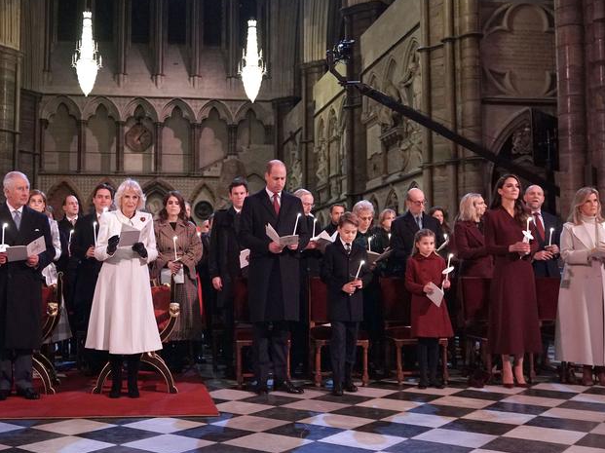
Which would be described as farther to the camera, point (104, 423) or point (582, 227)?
point (582, 227)

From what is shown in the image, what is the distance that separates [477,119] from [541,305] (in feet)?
24.6

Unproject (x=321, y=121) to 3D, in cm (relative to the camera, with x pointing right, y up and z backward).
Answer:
(64, 365, -2515)

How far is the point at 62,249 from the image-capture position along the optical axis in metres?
7.73

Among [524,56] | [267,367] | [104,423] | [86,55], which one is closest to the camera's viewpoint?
[104,423]

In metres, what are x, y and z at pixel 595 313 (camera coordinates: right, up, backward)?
(2.66, -0.79, -6.58)

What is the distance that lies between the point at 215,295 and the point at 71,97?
2403cm

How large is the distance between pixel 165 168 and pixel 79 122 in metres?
3.94

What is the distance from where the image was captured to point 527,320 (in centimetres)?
654

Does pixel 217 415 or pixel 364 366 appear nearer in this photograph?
pixel 217 415

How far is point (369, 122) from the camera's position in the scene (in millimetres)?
19342

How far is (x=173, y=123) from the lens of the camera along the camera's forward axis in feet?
101

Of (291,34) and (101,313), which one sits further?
(291,34)

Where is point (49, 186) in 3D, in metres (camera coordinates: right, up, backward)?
(-10.28, 1.62, -29.35)

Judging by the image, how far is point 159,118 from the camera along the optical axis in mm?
30358

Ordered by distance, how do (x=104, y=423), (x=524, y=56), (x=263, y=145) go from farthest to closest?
1. (x=263, y=145)
2. (x=524, y=56)
3. (x=104, y=423)

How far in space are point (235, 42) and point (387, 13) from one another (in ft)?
46.5

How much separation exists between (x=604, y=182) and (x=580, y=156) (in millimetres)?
568

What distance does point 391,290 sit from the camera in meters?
7.15

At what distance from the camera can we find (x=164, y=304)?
6560 millimetres

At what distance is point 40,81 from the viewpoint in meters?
29.4

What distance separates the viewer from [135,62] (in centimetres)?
3050

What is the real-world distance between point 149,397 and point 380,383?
219 centimetres
